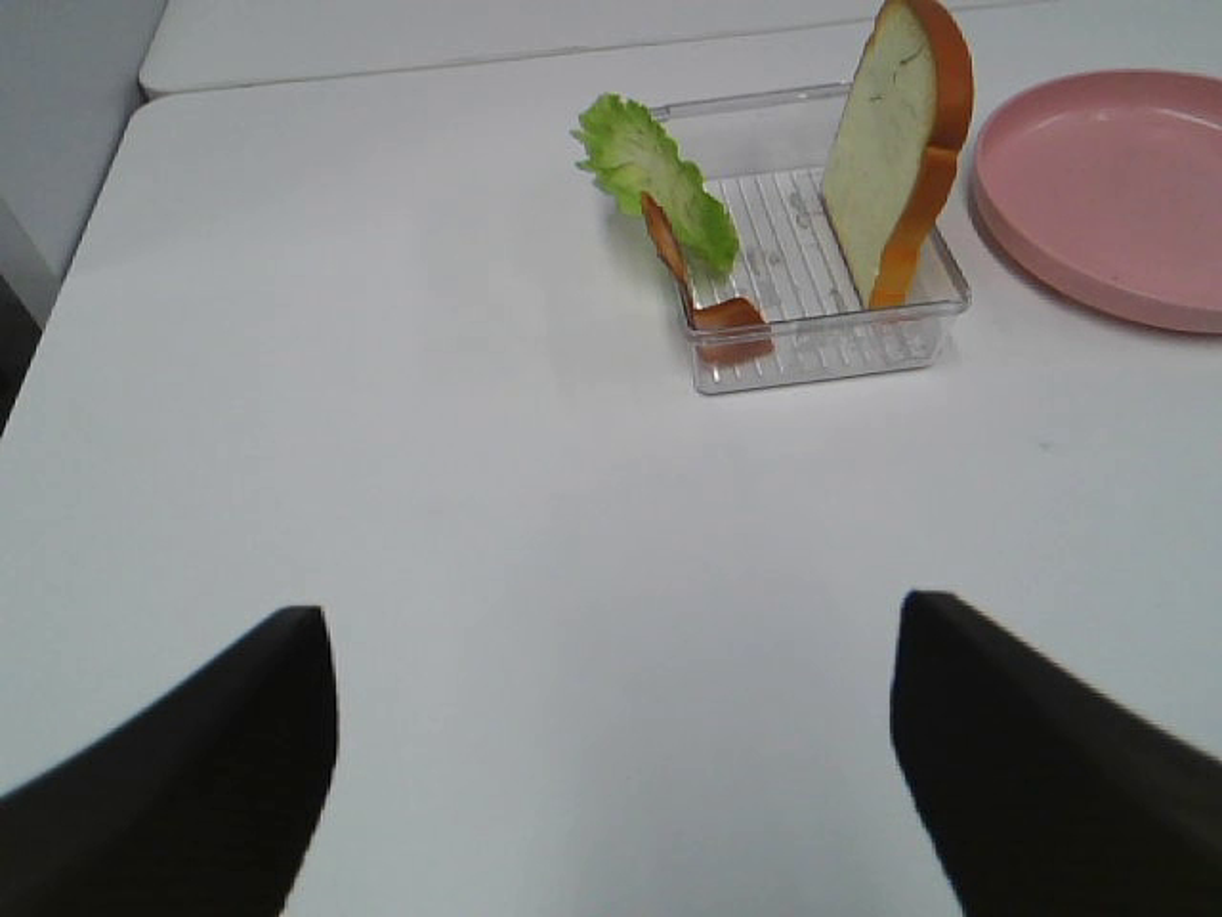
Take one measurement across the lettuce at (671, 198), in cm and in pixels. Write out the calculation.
Actual size ~ 11.3 cm
Endpoints: (586, 109), (733, 263)
Size in the image = sqrt((733 - 586)**2 + (263 - 109)**2) = 213 px
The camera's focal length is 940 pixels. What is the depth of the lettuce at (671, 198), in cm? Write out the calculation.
Distance from the camera = focal length * actual size / size in the image = 940 * 11.3 / 213 = 49.9 cm
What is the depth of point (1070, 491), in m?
0.423
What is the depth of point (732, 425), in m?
0.458
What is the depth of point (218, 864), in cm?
8.8
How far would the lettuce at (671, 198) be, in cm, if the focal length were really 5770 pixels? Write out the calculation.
Distance from the camera = focal length * actual size / size in the image = 5770 * 11.3 / 213 = 306.1 cm
